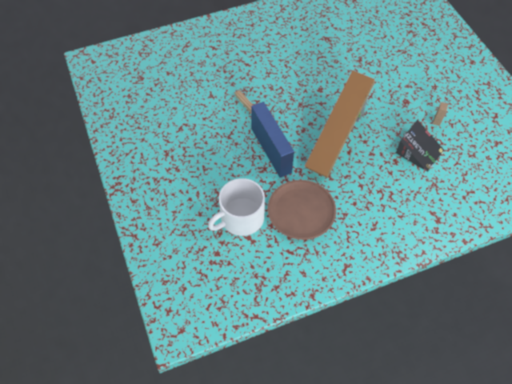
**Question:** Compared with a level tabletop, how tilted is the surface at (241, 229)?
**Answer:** about 90 deg

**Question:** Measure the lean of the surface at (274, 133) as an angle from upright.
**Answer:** about 89 deg

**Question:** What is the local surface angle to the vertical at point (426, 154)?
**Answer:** about 60 deg

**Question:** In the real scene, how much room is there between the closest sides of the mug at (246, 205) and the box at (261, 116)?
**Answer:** about 80 mm

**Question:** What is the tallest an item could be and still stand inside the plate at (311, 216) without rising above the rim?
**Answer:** about 8 mm

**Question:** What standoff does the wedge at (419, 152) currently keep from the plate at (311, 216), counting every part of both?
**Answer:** about 194 mm

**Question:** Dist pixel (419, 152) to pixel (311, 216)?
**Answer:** about 291 mm

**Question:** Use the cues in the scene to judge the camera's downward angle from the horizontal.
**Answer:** about 59 deg

